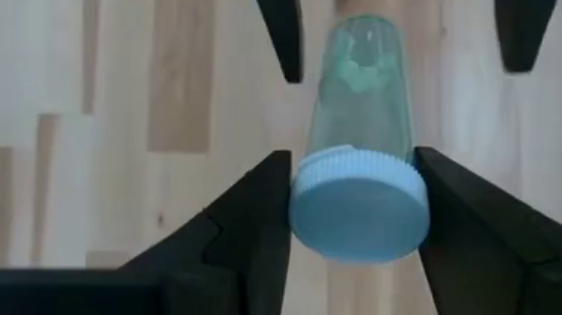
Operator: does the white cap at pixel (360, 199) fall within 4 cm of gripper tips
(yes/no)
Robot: yes
